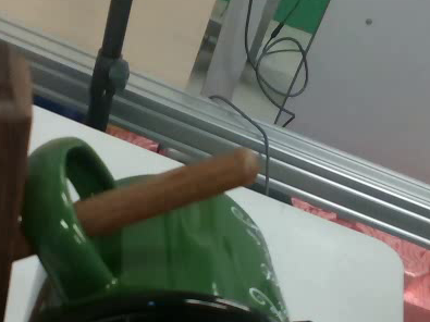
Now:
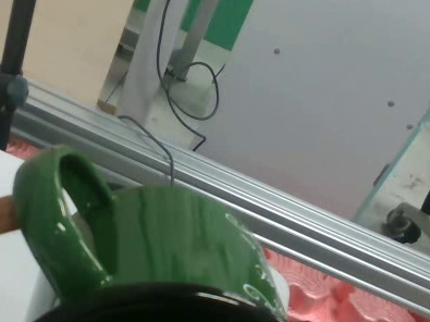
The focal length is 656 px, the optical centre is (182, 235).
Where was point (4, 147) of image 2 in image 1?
[104, 128]
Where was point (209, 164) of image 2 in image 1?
[303, 141]
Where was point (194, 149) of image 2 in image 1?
[284, 126]
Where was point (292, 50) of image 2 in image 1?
[384, 20]
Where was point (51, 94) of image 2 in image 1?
[144, 78]
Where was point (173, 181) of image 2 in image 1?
[268, 159]
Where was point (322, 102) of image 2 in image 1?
[417, 73]
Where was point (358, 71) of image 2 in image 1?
out of view
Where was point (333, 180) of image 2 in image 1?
[429, 153]
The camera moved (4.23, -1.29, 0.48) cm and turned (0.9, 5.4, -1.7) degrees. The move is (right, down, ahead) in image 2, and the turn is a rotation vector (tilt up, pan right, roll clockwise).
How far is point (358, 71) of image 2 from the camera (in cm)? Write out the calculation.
Match in image 1: out of view, so can't triangulate
Estimated depth ≈ 91.4 cm
